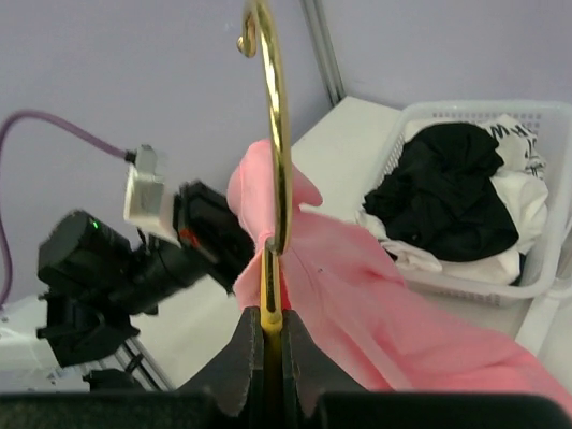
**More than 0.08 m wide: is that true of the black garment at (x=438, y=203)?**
Yes

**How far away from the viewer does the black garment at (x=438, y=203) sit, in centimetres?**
51.5

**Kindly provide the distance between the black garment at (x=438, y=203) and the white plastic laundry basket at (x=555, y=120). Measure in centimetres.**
27.8

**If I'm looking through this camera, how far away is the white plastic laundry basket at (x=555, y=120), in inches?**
24.4

